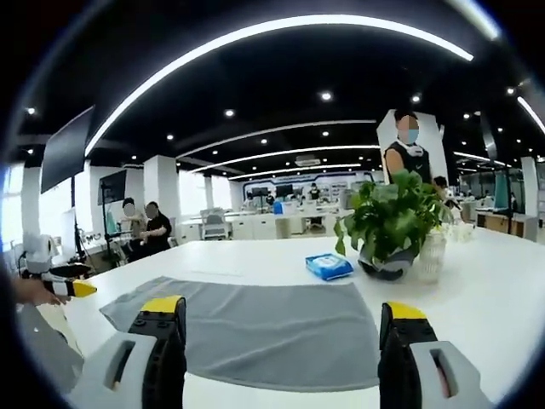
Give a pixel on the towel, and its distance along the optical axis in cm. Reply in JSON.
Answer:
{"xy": [255, 328], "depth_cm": 31.6}

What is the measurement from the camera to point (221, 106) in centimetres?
264.7

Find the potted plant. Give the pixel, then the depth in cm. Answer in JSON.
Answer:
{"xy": [392, 223], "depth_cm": 38.4}

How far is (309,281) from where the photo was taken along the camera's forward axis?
0.524 meters

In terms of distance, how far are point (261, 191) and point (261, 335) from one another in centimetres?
511.7

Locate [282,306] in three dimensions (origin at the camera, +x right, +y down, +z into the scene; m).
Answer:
(0.004, 0.213, 0.399)

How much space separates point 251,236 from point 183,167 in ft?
11.456

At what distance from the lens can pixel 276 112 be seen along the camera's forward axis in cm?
307.1

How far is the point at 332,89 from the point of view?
240.5 cm

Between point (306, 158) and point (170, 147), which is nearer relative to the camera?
point (170, 147)

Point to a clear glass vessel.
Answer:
[430, 256]

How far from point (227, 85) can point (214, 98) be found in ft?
1.251

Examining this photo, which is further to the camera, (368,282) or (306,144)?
(306,144)

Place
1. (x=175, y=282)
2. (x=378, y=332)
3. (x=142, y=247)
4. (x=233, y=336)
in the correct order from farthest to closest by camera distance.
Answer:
(x=142, y=247) → (x=175, y=282) → (x=233, y=336) → (x=378, y=332)

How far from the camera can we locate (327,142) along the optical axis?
4724mm

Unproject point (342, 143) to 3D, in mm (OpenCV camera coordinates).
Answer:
(1810, -2167, 4701)

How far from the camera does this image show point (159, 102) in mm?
2017

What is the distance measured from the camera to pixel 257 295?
0.461m

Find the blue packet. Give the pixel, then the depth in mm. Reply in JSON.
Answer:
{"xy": [329, 266], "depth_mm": 539}

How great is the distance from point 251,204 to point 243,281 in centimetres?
483.3

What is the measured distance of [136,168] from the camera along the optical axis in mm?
3524
